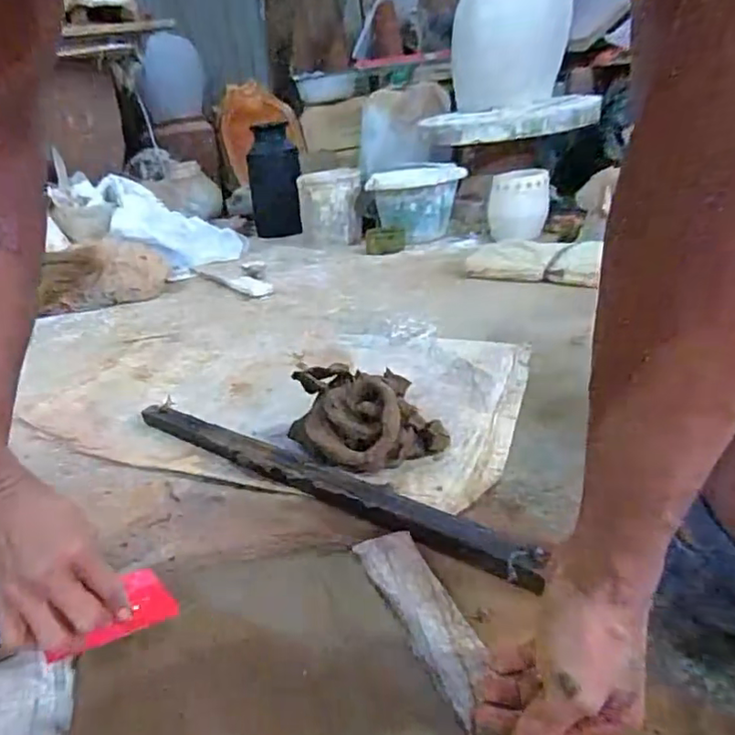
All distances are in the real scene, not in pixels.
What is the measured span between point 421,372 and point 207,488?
396 millimetres

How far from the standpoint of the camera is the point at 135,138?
2.14m

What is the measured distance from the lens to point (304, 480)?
602mm

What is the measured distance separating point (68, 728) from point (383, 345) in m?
0.73

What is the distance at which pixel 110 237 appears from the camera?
1.48m

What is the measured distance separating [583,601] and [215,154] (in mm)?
2288

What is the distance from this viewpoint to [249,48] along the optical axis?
2609 millimetres

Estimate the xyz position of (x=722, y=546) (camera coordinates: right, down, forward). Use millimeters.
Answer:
(238, 127, 430)

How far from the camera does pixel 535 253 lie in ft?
4.20

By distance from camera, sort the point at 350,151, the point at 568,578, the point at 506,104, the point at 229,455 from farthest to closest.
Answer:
the point at 350,151 > the point at 506,104 > the point at 229,455 > the point at 568,578

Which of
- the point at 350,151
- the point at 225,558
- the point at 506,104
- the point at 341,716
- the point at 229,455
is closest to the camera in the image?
the point at 341,716

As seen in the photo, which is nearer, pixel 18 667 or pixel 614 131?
pixel 18 667

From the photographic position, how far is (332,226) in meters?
1.63

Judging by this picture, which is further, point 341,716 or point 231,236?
point 231,236

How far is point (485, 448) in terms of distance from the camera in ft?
2.26

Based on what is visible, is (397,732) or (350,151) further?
(350,151)

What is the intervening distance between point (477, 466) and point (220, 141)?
6.719ft

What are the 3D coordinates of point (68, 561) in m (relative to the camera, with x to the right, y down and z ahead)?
(-0.211, 0.136, 0.362)

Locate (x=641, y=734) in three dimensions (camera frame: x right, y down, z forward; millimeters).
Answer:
(173, 237, 373)

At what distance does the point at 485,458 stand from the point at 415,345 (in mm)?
343

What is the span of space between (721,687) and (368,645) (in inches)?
9.13

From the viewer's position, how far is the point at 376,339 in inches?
39.08

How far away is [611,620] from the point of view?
31.3 centimetres
